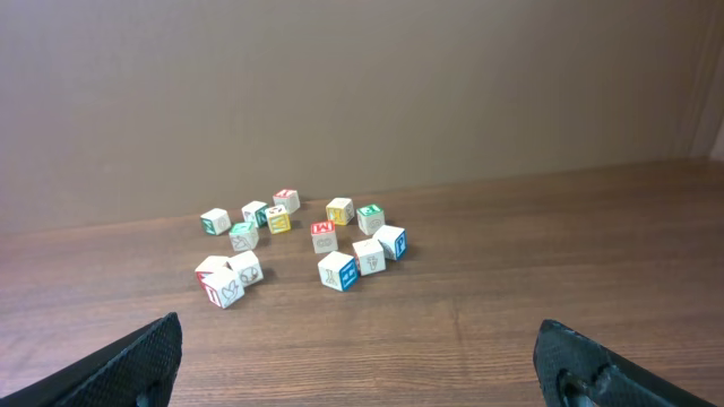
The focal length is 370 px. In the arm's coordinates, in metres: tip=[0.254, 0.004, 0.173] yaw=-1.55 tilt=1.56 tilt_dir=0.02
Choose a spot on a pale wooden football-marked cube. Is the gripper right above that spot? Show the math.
Pale wooden football-marked cube: pixel (337, 265)
Going straight down, the gripper lands: below the image
Gap right in the image ≈ -0.044 m
Gap up in the image ≈ 0.265 m
Image right, in the arm's axes = (cos(yaw), sin(yaw)) = (cos(-1.55), sin(-1.55)) = (0.021, -1.000)
Image up, in the arm's axes = (-sin(yaw), cos(yaw)) = (1.000, 0.021)
Move = gap right × image right + gap up × image up = -0.044 × (0.021, -1.000) + 0.265 × (1.000, 0.021) = (0.264, 0.050) m
Target = tip + move = (0.254, 0.004) + (0.264, 0.050) = (0.518, 0.054) m
Distance to move = √(0.264² + 0.050²) = 0.269 m
Lined up (within 0.02 m)? 0.269 ≥ 0.02, so no
